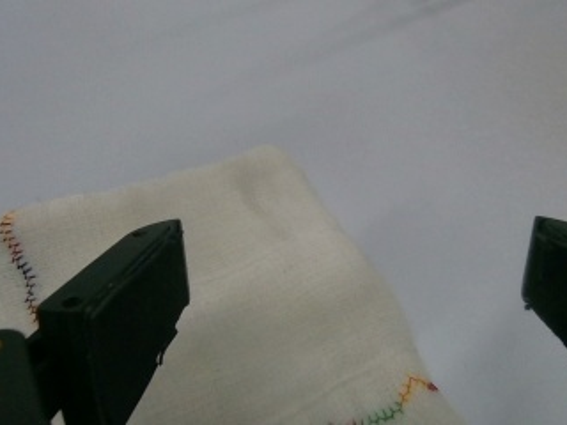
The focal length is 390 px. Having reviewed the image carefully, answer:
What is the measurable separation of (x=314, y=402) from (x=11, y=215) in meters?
0.140

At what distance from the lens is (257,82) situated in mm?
217

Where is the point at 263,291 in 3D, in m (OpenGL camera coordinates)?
(-0.007, -0.030, -0.149)

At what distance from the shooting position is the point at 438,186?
0.179 metres

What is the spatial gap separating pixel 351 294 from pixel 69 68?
19.1 centimetres

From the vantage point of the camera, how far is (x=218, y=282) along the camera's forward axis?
0.494ft

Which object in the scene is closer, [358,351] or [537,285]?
[537,285]

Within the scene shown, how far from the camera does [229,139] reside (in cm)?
19.2

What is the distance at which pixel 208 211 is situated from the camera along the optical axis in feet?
0.553

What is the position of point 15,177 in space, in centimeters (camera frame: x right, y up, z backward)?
(-11.6, 1.5, -17.6)

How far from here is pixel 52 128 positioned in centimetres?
19.2

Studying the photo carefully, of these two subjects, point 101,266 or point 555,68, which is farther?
point 555,68

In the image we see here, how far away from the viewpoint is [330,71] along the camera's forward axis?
22.4 cm

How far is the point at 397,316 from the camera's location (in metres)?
0.144

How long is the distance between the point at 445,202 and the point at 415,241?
2.8 cm

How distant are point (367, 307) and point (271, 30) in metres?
0.184

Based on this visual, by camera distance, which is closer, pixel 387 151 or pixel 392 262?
pixel 392 262
